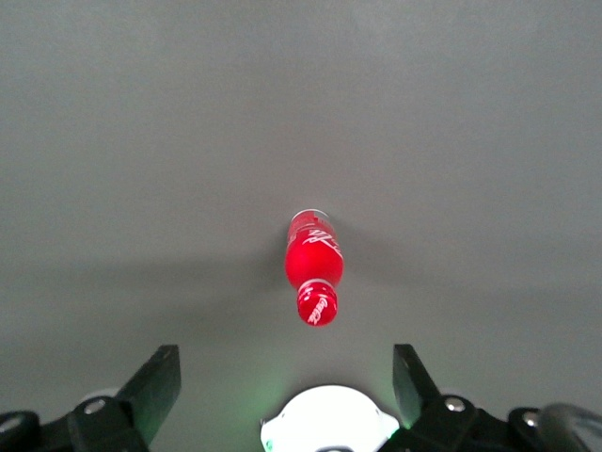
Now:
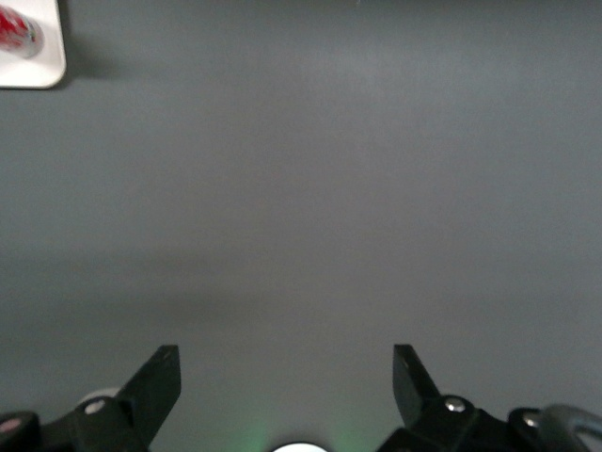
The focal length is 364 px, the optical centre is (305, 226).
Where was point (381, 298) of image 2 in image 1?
[436, 173]
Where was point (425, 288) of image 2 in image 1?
[501, 154]
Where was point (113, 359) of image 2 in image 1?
[71, 277]
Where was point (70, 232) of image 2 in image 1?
out of view
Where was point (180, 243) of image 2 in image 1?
[138, 100]
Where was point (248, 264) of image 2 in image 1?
[239, 127]
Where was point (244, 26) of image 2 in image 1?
out of view
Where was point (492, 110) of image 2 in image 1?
out of view
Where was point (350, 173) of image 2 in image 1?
out of view
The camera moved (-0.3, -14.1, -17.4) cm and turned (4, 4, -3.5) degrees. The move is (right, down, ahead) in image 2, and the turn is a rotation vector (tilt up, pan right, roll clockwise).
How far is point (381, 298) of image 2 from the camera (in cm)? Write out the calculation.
Same point in image 1: (436, 173)
Lens distortion: small
Without the rotation = (436, 173) rotated by (-4, -4, 3.5) degrees = (409, 207)
Parallax in y = 207 - 298 = -91 px
Pixels from centre = 207 - 226 = -19 px
Depth = (focal length × move down - pixels from centre × move ahead) / parallax = (364 × (-14.1) - (-19) × (-17.4)) / (-91) = (-5132.4 - 330.6) / (-91) = -5463 / (-91) = 60.0 cm
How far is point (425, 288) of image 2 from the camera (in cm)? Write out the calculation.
Same point in image 1: (501, 154)
Lens distortion: small
Without the rotation = (501, 154) rotated by (-4, -4, 3.5) degrees = (471, 193)
Parallax in y = 193 - 288 = -95 px
Pixels from centre = 193 - 226 = -33 px
Depth = (focal length × move down - pixels from centre × move ahead) / parallax = (364 × (-14.1) - (-33) × (-17.4)) / (-95) = (-5132.4 - 574.2) / (-95) = -5706.6 / (-95) = 60.1 cm
